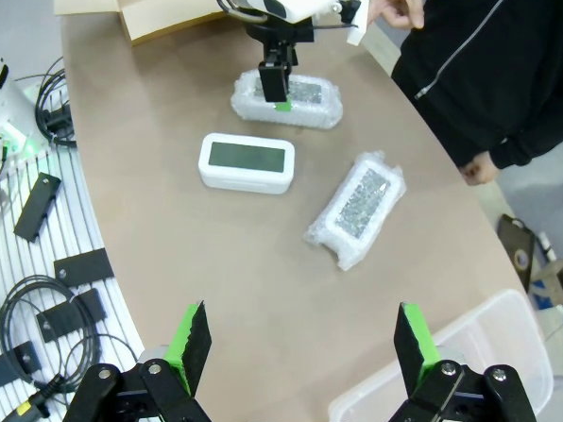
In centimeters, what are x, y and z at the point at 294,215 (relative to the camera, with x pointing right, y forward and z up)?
(1.9, 51.1, -0.7)

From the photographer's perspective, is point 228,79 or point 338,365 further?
point 228,79

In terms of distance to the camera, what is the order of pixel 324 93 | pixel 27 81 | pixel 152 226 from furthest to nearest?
1. pixel 27 81
2. pixel 324 93
3. pixel 152 226

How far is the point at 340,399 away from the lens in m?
0.414

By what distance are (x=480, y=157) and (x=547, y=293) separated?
1296 millimetres

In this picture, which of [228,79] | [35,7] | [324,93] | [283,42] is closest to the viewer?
[283,42]

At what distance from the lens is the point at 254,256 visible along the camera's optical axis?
1.584 ft

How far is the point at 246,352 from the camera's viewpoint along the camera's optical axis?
434mm

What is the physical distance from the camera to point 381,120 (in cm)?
59.3

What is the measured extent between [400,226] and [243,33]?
0.486m

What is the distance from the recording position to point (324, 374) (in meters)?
0.433

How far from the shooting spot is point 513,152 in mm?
603

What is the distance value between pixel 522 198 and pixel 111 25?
211.7cm

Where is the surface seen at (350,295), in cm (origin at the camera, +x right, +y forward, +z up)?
(10.0, 47.7, -12.1)

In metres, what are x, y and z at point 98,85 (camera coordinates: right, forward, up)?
(-0.349, 0.560, 0.240)

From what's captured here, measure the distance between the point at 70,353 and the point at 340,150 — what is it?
61.1cm

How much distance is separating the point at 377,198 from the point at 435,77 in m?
0.338

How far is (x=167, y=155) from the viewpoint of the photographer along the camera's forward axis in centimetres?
52.4

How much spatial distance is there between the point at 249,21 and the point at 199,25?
37.9 centimetres

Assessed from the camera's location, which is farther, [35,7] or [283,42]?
[35,7]

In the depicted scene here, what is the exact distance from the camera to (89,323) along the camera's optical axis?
530mm

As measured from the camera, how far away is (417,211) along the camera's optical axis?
0.536 metres

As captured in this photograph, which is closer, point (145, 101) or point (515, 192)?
point (145, 101)
